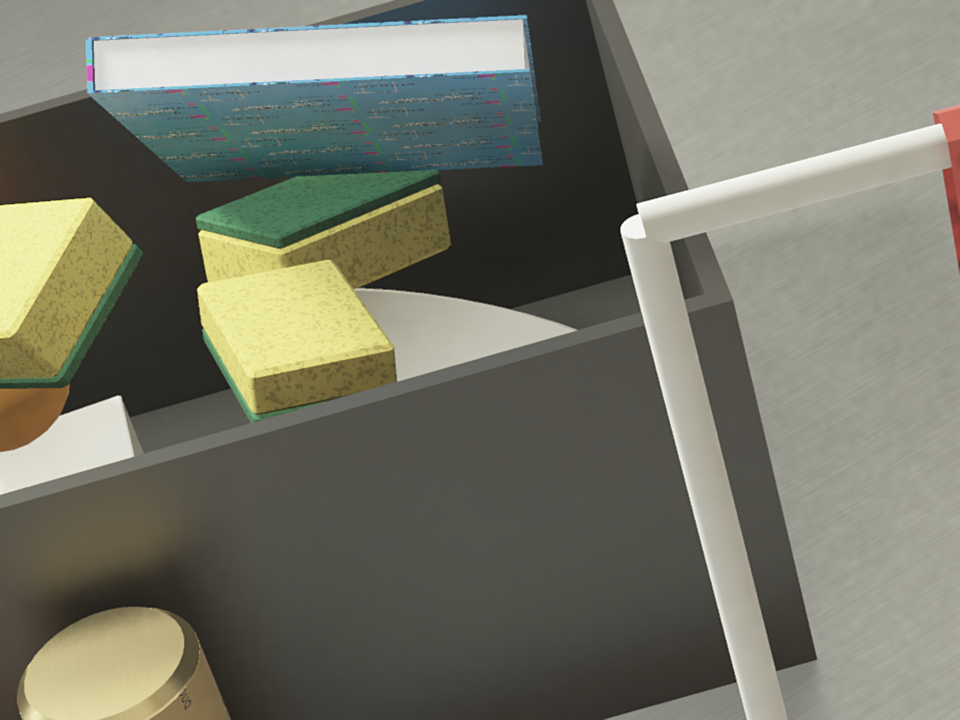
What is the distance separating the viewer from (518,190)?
123.0 centimetres

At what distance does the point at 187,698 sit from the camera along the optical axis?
36.06 inches

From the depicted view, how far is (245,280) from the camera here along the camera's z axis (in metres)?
1.06

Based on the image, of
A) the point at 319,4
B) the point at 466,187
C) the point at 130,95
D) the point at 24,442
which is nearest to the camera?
the point at 130,95

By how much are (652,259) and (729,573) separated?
0.316ft

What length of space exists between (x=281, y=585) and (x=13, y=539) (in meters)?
0.10

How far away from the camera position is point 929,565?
1049mm

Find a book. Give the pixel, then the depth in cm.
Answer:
(325, 97), 96.2 cm

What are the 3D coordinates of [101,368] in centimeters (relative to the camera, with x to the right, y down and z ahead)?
(-17.7, 0.4, 125.2)

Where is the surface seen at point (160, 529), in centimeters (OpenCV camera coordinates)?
(-11.3, 6.0, 94.8)

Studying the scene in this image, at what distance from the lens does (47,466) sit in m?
1.15

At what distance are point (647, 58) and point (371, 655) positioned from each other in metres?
0.54

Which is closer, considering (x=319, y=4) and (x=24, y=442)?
(x=24, y=442)

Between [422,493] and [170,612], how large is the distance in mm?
99

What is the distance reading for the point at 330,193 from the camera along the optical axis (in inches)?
44.95

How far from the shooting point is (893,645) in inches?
40.06

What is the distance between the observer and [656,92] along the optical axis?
1402 millimetres

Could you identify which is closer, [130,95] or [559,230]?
[130,95]
